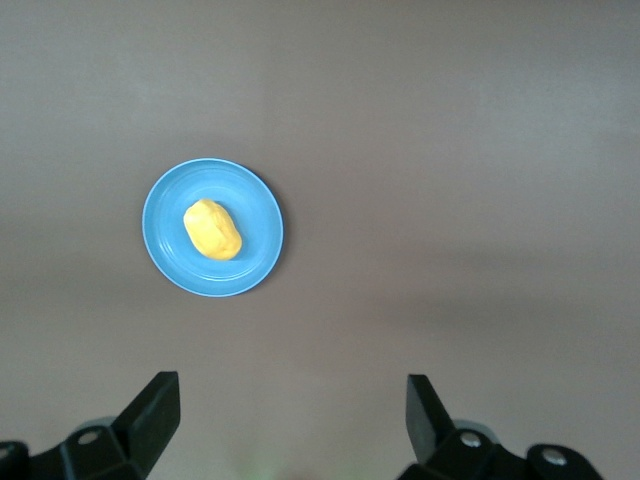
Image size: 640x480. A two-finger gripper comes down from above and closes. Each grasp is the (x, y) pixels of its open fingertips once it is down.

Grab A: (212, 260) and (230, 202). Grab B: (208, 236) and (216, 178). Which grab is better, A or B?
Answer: A

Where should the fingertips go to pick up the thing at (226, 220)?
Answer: [[188, 239], [243, 219]]

